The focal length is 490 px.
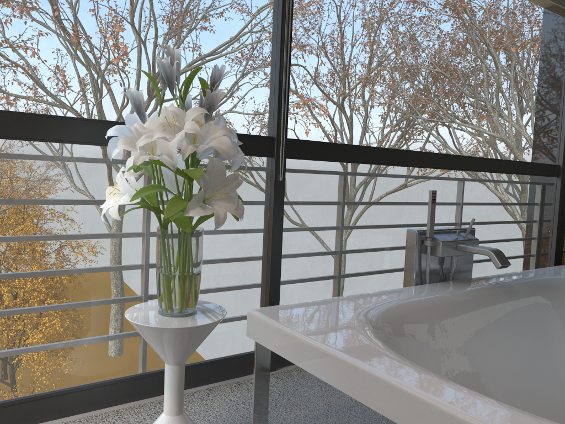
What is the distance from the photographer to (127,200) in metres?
1.39

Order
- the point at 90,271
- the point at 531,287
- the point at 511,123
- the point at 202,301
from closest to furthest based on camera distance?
the point at 202,301 → the point at 531,287 → the point at 90,271 → the point at 511,123

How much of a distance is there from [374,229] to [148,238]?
2.45m

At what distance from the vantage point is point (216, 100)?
137 cm

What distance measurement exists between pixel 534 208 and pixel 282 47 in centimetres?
602

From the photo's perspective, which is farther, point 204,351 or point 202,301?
point 204,351

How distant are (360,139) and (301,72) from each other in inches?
524

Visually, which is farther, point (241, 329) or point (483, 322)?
point (241, 329)

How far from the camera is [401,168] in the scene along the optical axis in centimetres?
404

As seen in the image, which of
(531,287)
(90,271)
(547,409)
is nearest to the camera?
(547,409)

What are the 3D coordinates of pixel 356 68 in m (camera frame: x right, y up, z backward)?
(0.60, 1.11, -3.94)

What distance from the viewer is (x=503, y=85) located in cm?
478

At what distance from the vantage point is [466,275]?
220cm

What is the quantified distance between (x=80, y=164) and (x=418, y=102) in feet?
41.0

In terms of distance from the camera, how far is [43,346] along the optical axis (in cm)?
492

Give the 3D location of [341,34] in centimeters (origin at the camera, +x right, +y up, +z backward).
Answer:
(189, 556, -1577)

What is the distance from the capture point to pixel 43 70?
3.39m

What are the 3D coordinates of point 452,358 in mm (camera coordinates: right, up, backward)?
(590, -525, -1702)

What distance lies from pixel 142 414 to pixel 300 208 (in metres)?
2.03

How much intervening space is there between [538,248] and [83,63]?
35.8 ft

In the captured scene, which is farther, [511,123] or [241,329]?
[511,123]

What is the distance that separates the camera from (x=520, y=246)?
5.00 meters

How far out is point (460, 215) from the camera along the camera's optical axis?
5.62 meters
